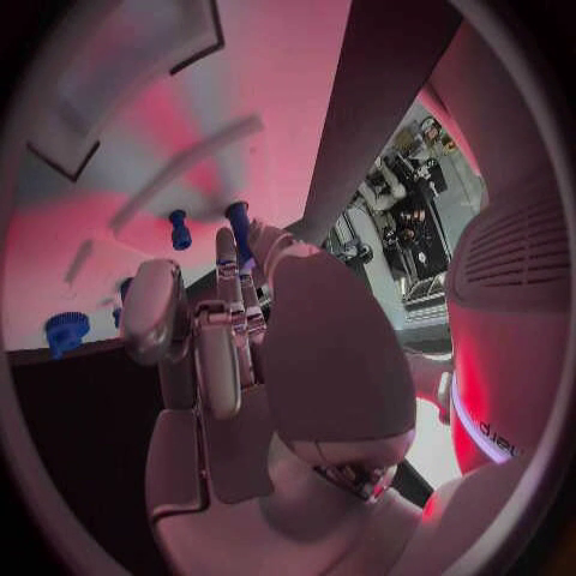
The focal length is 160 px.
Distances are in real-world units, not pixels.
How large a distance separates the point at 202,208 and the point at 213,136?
0.048 metres

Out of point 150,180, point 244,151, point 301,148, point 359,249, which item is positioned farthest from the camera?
point 359,249

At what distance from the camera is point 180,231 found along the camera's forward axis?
0.089m

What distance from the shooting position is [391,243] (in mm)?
2397

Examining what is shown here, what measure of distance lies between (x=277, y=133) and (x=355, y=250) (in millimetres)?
1614

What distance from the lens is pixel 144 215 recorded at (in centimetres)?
7.5

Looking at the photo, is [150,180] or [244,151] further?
[244,151]

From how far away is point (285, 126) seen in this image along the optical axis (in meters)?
0.085

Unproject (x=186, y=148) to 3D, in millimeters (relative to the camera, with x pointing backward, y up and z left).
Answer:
(-61, 57, 50)

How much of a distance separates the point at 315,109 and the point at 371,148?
0.114 metres

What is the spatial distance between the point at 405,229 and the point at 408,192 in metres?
0.575

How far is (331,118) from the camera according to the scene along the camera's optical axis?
92 millimetres

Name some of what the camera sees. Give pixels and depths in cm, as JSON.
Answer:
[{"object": "pegs", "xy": [180, 227], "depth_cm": 8.9}]

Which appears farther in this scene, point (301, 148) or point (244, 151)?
point (301, 148)

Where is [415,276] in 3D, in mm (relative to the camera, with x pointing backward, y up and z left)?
(-2294, 163, -2327)

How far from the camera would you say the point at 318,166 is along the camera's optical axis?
14.2cm

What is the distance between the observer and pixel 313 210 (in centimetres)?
23.8

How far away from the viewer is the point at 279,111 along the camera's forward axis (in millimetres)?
73
